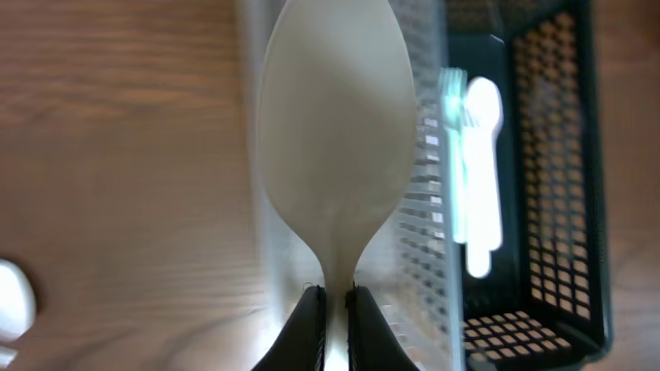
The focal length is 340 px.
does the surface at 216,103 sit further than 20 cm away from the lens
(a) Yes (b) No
(a) Yes
